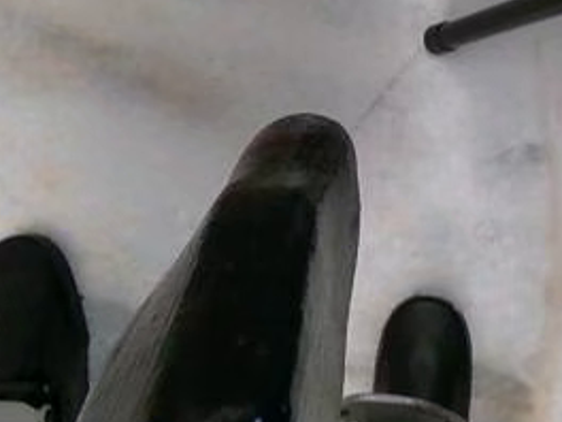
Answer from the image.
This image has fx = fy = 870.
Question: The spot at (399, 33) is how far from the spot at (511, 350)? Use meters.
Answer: They're about 0.258 m apart.

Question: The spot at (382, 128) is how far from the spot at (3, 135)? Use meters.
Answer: They're about 0.302 m apart.

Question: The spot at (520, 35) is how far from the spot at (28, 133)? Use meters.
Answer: They're about 0.398 m apart.

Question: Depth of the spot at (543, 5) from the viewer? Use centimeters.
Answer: 52.5 cm or so.

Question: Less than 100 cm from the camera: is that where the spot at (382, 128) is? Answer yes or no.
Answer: yes

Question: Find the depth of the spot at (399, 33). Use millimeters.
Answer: Around 664 mm.

